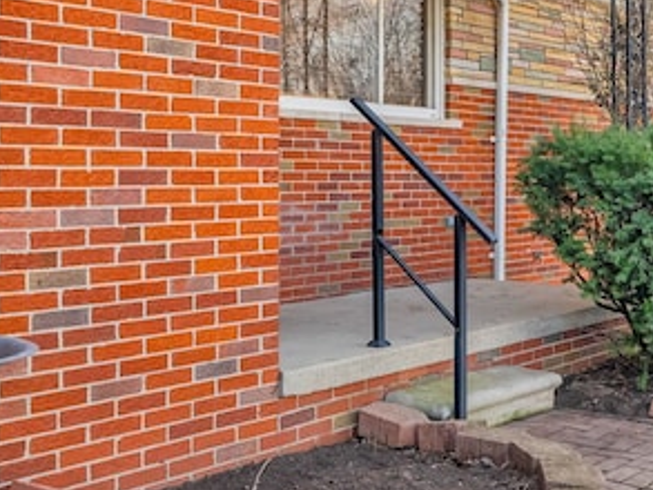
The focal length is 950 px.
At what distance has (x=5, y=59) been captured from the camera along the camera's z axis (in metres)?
2.92

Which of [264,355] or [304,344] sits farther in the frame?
[304,344]

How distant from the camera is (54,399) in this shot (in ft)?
10.2

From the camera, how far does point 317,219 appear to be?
5.99 m

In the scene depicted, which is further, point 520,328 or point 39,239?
point 520,328

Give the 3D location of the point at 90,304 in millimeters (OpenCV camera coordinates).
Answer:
(-750, 184, 3193)

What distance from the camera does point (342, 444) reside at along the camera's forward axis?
3971mm

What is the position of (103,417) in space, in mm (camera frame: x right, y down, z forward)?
(-712, 554, 3246)

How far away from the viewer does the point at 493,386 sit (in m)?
4.45

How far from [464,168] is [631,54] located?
1.48 m

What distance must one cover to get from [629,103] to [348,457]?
391 centimetres

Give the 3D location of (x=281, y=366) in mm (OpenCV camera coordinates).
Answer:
(-169, 478, 3871)

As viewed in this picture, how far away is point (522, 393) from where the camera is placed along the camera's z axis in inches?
179

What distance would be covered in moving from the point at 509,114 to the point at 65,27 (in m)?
4.91

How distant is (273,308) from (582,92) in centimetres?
530

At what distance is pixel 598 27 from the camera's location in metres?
8.12

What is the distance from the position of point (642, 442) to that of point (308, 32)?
3.30 meters

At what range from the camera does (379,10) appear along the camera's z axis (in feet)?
21.2

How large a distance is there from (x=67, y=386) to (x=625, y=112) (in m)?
4.55

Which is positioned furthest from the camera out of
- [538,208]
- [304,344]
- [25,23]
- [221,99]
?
[538,208]

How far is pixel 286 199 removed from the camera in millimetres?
5785

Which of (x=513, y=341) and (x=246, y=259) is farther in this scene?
(x=513, y=341)

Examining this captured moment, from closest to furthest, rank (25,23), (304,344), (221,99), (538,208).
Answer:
(25,23)
(221,99)
(304,344)
(538,208)
